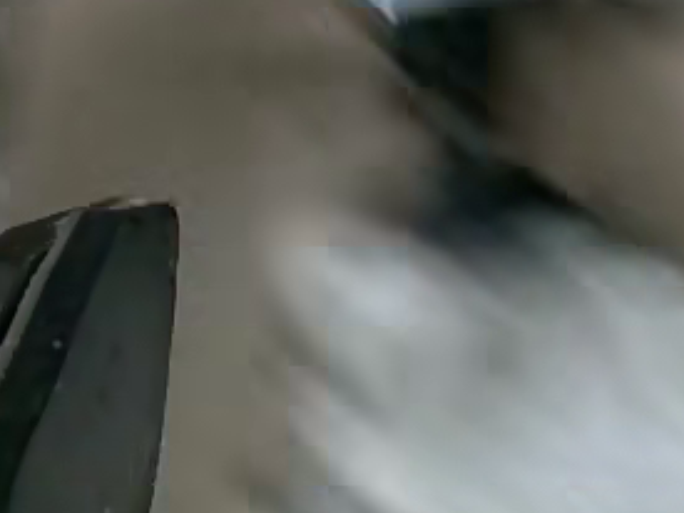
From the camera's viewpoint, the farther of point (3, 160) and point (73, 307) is point (3, 160).
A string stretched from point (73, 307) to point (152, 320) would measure 2 cm.
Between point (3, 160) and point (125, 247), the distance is 26 cm.
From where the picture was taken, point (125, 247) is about 8 cm away.
